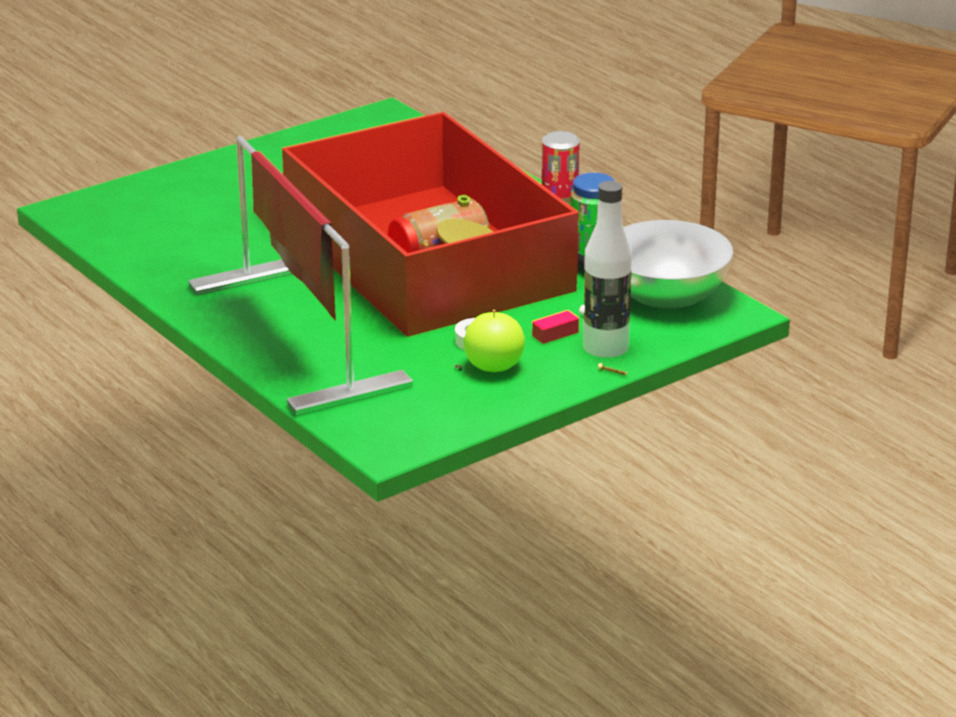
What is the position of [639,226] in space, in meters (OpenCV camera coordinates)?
(0.222, -0.181, 3.220)

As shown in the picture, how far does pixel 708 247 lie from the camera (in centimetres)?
320.9

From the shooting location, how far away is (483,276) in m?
3.107

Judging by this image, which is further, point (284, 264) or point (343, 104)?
point (343, 104)

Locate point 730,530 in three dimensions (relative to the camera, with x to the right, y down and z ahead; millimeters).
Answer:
(420, 286, 3904)

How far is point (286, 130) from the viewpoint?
12.011ft

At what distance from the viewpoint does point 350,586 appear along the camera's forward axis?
3.768m

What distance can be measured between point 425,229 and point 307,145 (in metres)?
0.245

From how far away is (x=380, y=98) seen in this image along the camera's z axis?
5.457 m

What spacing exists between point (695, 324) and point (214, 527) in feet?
3.698

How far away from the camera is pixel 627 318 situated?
9.946 feet

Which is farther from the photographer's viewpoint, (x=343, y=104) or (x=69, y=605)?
(x=343, y=104)

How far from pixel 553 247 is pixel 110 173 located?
2.176 m

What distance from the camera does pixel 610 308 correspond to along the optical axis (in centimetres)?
300.7

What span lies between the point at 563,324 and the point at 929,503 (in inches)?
45.16

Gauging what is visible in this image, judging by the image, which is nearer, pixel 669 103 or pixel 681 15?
pixel 669 103

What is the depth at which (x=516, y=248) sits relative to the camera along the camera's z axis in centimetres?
311.4
